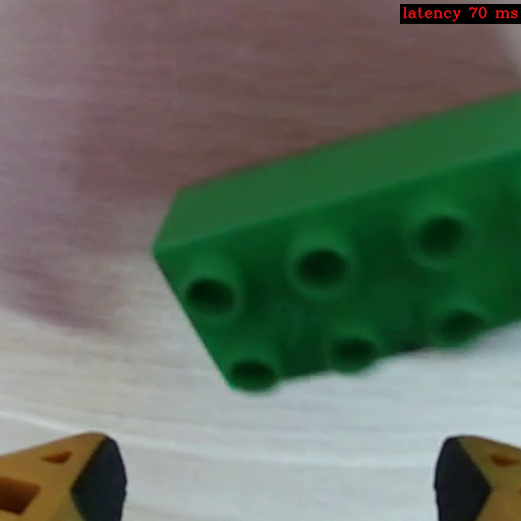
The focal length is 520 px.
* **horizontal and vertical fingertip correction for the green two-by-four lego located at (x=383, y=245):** 0.012 meters to the right and 0.049 meters up
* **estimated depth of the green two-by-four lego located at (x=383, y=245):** 0.068 meters
